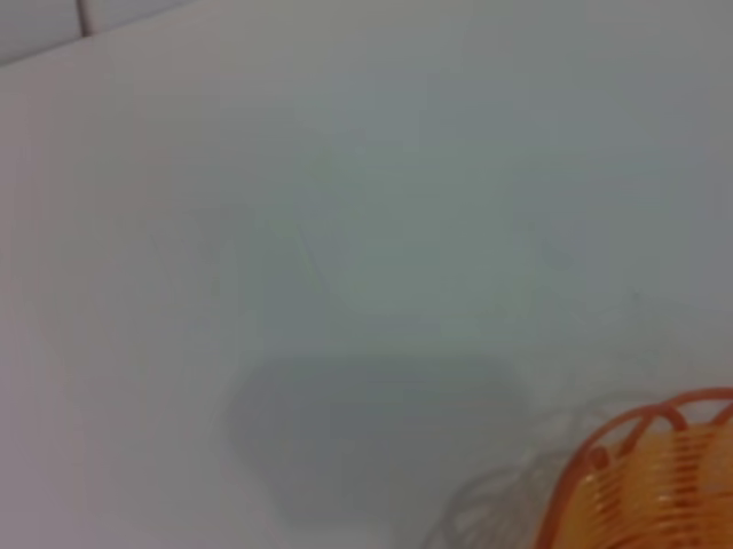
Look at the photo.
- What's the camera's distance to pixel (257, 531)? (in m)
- roughly 0.212 m
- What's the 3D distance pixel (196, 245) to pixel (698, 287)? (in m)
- roughly 0.207 m
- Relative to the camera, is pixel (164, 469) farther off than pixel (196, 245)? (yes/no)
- no
